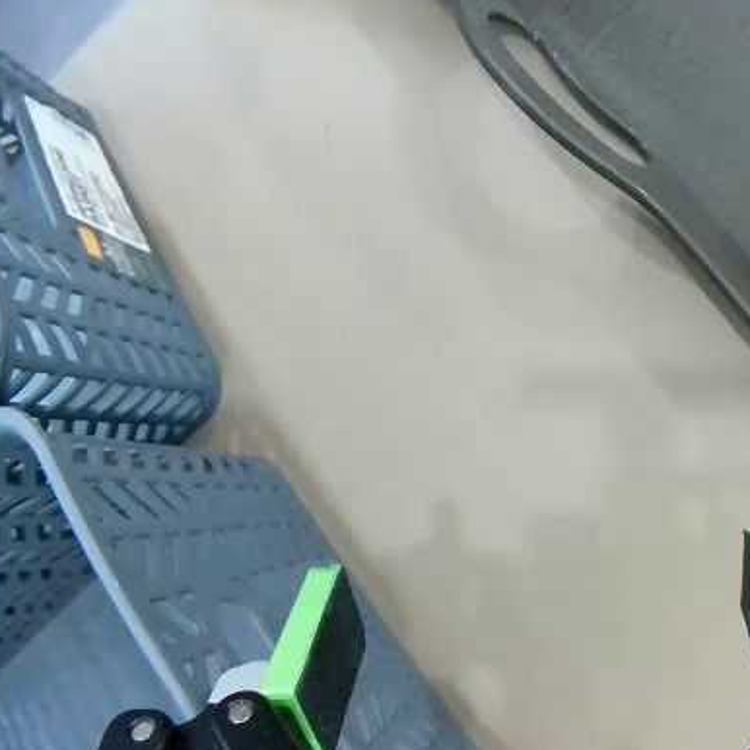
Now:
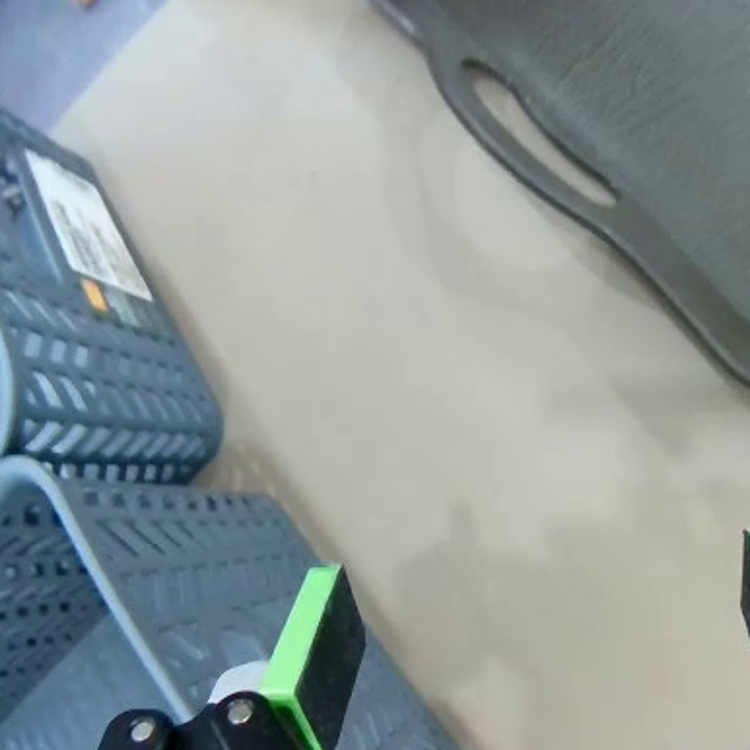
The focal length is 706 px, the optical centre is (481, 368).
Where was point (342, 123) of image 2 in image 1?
[358, 75]
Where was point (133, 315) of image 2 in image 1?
[130, 266]
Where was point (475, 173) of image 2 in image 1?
[497, 130]
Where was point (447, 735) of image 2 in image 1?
[450, 719]
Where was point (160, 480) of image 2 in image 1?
[152, 440]
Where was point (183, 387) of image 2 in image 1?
[180, 342]
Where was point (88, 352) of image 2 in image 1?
[82, 301]
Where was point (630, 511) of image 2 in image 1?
[651, 487]
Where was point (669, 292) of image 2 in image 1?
[702, 257]
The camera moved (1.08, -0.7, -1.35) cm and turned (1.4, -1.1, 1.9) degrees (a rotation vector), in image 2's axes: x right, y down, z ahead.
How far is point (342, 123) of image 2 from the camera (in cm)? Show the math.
Same point in image 1: (358, 75)
Lens distortion: too large to triangulate
Estimated depth ≈ 29.7 cm
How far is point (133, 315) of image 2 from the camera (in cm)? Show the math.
Same point in image 1: (130, 266)
Lens distortion: too large to triangulate
Estimated depth ≈ 27.2 cm
